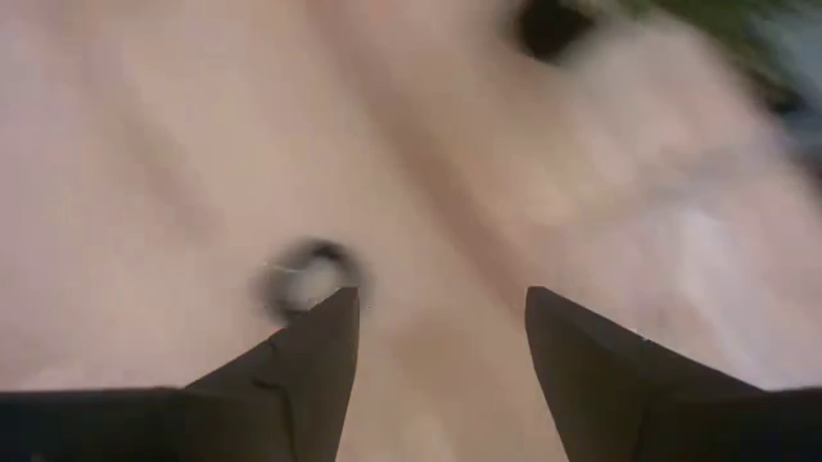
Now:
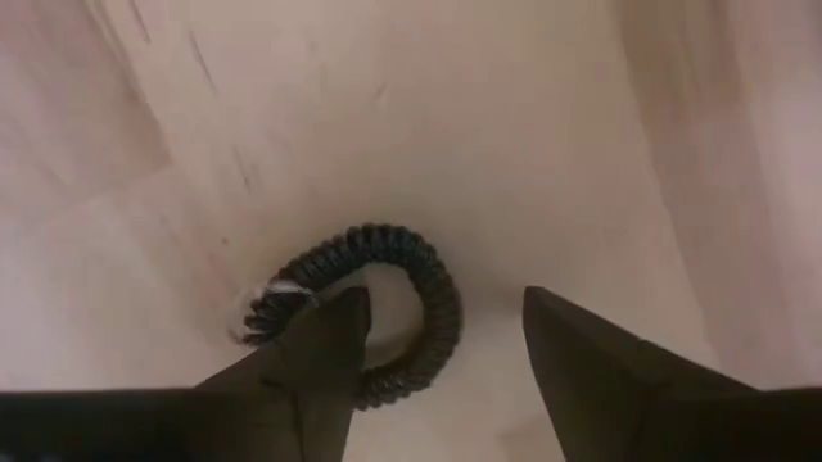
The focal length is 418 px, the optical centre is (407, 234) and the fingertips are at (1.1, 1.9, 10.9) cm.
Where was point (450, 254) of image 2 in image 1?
[354, 244]
